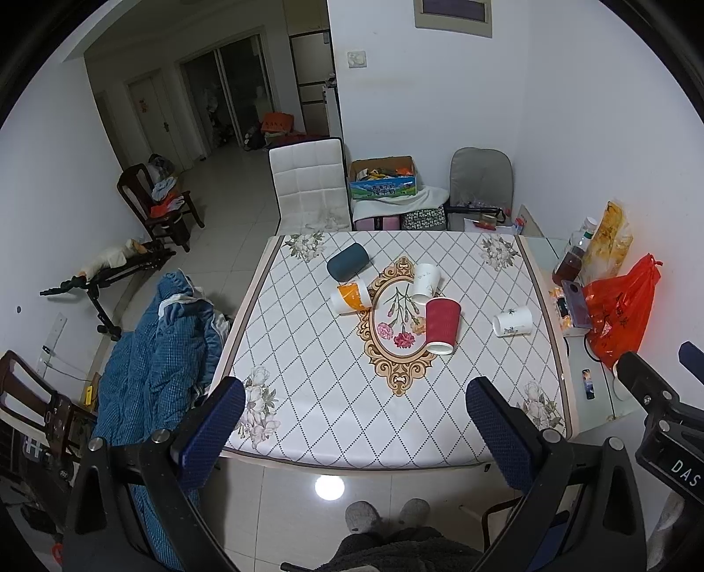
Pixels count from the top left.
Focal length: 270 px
Along the viewing direction, how far away is the table near [308, 396]? Give it in centimetres. -> 55.3 cm.
Estimate depth: the white cup near [426, 284]. Give it in centimetres. -> 65.2 cm.
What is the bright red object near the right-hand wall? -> A plastic bag
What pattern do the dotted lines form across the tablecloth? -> A diamond lattice
Say the depth of the blue quilt near [154, 374]. Give it in centimetres. -> 87.8 cm.
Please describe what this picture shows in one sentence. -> The picture shows an indoor room viewed from above, with several cups on a table covered by a patterned cloth, chairs and household items around it, and dark robotic or gripper parts along the lower edges.
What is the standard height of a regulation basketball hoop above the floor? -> 10 feet (about 3.05 metres)
Looking at this photo, what's the depth of the red ribbed cup near [441, 325]? Give it in centimetres. -> 56.8 cm.
